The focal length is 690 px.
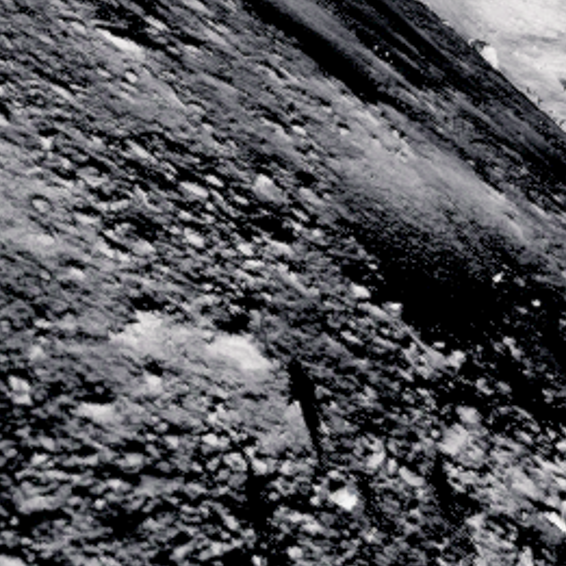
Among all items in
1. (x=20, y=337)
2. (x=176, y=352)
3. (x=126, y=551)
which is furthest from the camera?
(x=176, y=352)

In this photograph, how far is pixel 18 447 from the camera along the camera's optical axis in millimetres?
699

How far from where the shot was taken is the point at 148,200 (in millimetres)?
1096

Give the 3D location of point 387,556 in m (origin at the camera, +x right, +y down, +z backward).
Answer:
(0.14, 0.36, -0.95)

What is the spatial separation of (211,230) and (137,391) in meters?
0.39

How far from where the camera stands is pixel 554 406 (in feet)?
5.25

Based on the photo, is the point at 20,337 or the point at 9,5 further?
the point at 9,5

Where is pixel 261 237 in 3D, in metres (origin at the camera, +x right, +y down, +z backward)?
(-0.04, -0.08, -1.25)

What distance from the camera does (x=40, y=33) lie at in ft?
3.91

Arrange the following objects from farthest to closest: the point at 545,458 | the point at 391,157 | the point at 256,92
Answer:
the point at 391,157
the point at 256,92
the point at 545,458

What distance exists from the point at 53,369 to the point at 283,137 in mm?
940

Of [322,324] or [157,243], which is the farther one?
[322,324]

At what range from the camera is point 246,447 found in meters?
0.90

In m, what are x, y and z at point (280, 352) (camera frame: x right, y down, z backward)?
(-0.01, 0.10, -1.07)

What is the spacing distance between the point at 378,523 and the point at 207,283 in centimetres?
42

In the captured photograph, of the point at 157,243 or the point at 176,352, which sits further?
the point at 157,243

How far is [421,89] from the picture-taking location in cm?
293

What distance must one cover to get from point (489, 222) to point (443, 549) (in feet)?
4.33

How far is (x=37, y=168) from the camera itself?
973 millimetres

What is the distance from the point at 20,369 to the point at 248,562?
33cm

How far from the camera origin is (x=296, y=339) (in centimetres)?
112

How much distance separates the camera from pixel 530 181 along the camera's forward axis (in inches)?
120

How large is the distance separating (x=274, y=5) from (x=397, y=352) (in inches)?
57.7
